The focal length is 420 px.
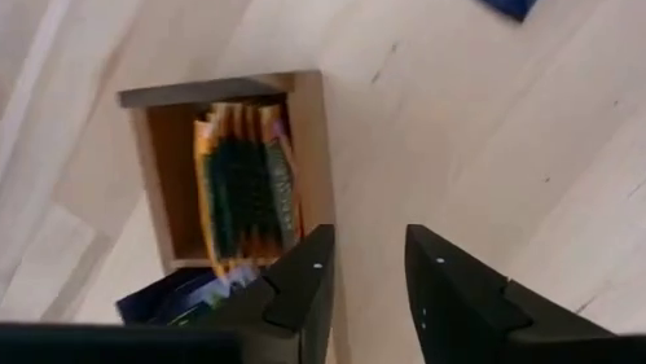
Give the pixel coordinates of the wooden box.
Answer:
[312, 140]

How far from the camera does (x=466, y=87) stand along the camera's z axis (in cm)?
20.6

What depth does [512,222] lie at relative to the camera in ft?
0.72

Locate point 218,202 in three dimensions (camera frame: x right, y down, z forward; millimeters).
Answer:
(-44, 9, 175)

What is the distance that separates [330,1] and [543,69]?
0.11m

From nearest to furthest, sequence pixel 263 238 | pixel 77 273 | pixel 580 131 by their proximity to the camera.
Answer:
pixel 263 238, pixel 580 131, pixel 77 273

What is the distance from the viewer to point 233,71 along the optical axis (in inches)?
8.64

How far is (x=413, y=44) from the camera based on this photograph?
0.20 meters

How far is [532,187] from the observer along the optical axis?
21.5cm

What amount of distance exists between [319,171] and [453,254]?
127 mm

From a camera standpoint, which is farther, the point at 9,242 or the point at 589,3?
the point at 9,242

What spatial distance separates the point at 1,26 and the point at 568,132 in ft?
1.01

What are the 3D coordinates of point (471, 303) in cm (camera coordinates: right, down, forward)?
(2.4, 1.9, 6.7)

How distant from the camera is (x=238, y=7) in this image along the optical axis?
210 mm

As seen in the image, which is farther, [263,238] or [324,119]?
[324,119]

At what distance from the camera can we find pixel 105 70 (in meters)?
0.23

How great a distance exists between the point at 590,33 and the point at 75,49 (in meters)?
0.26

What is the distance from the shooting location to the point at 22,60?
233 mm
